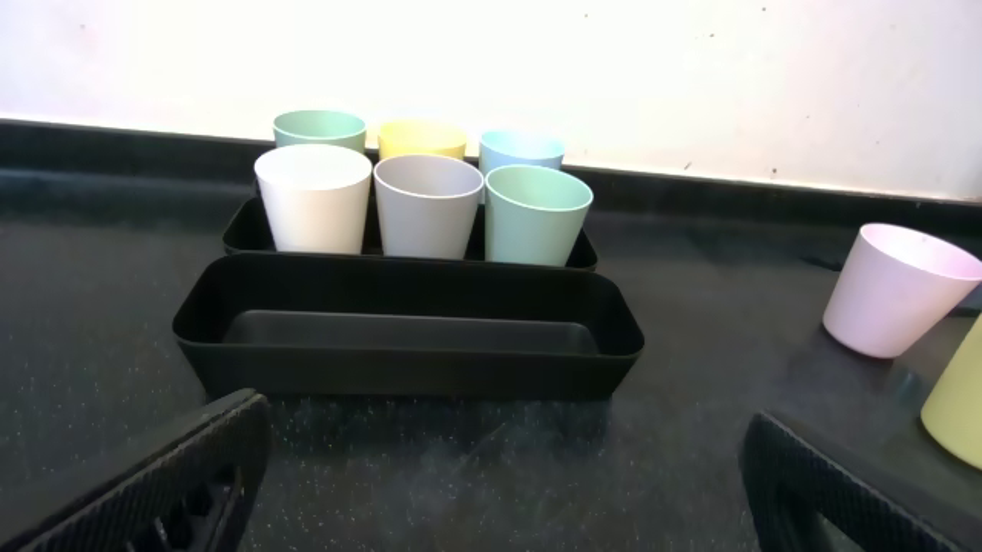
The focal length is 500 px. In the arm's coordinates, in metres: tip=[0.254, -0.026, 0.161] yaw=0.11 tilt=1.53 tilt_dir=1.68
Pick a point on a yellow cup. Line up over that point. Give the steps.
Yellow cup: at (953, 407)
Going straight down, the gripper lands: below the picture
Offset right in the picture: about 0.291 m
Offset up in the picture: about 0.174 m
Picture right, in the arm's axes = (cos(yaw), sin(yaw)) = (cos(0.11), sin(0.11)) = (0.994, 0.110)
Picture up, in the arm's axes = (-sin(yaw), cos(yaw)) = (-0.110, 0.994)
Move = offset right * picture right + offset up * picture up = 0.291 * (0.994, 0.110) + 0.174 * (-0.110, 0.994) = (0.270, 0.205) m
Target = tip + move = (0.254, -0.026) + (0.270, 0.205) = (0.524, 0.179) m
Distance to move = sqrt(0.270^2 + 0.205^2) = 0.339 m
Lined up before the move (within 0.02 m)? 0.339 >= 0.02, so no
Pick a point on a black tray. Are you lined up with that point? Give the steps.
Black tray: at (315, 324)
Going straight down, the gripper lands: below the picture
Offset right in the picture: about -0.107 m
Offset up in the picture: about 0.197 m
Picture right, in the arm's axes = (cos(yaw), sin(yaw)) = (cos(0.11), sin(0.11)) = (0.994, 0.110)
Picture up, in the arm's axes = (-sin(yaw), cos(yaw)) = (-0.110, 0.994)
Move = offset right * picture right + offset up * picture up = -0.107 * (0.994, 0.110) + 0.197 * (-0.110, 0.994) = (-0.128, 0.184) m
Target = tip + move = (0.254, -0.026) + (-0.128, 0.184) = (0.126, 0.158) m
Distance to move = sqrt((-0.128)^2 + 0.184^2) = 0.224 m
Lined up (within 0.02 m)? 0.224 >= 0.02, so no
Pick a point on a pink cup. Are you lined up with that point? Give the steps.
Pink cup: at (909, 276)
Going straight down, the gripper lands: below the picture
Offset right in the picture: about 0.281 m
Offset up in the picture: about 0.241 m
Picture right, in the arm's axes = (cos(yaw), sin(yaw)) = (cos(0.11), sin(0.11)) = (0.994, 0.110)
Picture up, in the arm's axes = (-sin(yaw), cos(yaw)) = (-0.110, 0.994)
Move = offset right * picture right + offset up * picture up = 0.281 * (0.994, 0.110) + 0.241 * (-0.110, 0.994) = (0.253, 0.270) m
Target = tip + move = (0.254, -0.026) + (0.253, 0.270) = (0.507, 0.244) m
Distance to move = sqrt(0.253^2 + 0.270^2) = 0.370 m
Lined up (within 0.02 m)? 0.370 >= 0.02, so no
